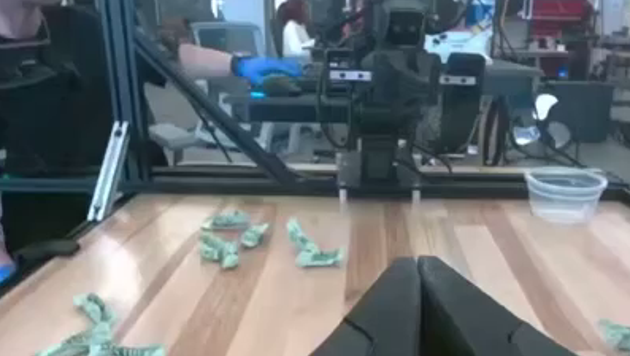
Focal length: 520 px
### What's the difference between how far the point at (426, 23) is and how far the point at (127, 283) is from the camera?
around 9.9cm

### Are the camera and the point at (119, 286) separated by more than 40cm? (Y/N)
Y

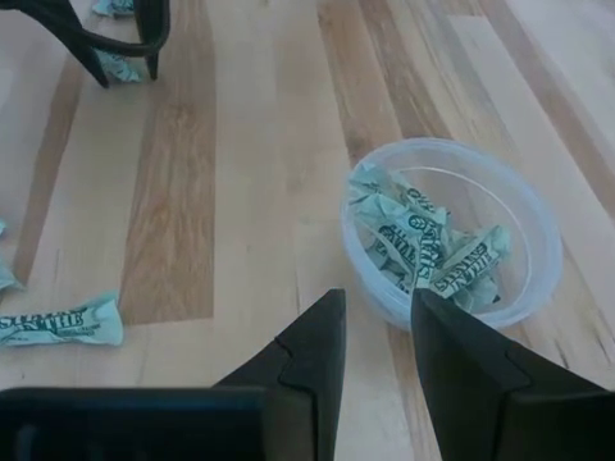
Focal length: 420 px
### What's the difference between how far the point at (540, 33) is and how far the point at (154, 103) is from the camera?
around 10.1cm

### Are the camera and the point at (26, 379) separated by more than 28cm? (Y/N)
N

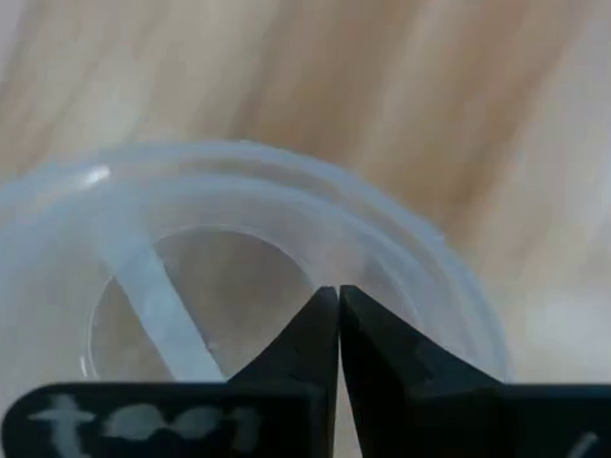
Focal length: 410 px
### Are the camera and the point at (257, 291) separated by more than 20cm? (Y/N)
N

